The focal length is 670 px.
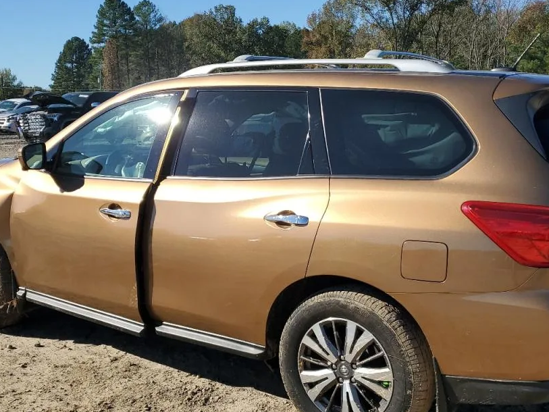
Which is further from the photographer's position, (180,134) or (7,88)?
(7,88)

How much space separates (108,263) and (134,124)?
0.91 m

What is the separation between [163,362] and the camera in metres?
4.47

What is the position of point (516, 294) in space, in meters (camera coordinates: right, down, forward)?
(1.03, 0.38, 2.82)

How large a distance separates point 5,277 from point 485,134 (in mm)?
3511

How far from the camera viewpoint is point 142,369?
436cm

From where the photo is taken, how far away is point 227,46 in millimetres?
63364

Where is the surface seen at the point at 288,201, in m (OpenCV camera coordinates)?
(0.07, -0.02, 3.43)

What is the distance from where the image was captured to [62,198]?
173 inches

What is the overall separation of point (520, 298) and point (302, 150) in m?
1.36

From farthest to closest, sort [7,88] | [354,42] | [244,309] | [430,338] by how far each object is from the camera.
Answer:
[7,88] > [354,42] > [244,309] > [430,338]

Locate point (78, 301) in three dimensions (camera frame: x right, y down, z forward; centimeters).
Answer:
(-129, 63, 438)

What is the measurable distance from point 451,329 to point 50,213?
2763 millimetres

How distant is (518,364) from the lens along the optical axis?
2.88m

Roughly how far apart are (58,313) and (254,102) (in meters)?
2.83

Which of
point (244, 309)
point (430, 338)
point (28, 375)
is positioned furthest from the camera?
point (28, 375)

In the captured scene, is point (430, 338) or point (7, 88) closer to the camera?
point (430, 338)

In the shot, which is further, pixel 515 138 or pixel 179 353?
pixel 179 353

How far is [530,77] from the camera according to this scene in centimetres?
333

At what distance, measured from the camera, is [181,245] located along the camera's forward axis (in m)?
3.78

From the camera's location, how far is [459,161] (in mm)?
3081

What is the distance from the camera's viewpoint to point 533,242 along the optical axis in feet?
9.23

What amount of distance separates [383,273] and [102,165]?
2.18 metres
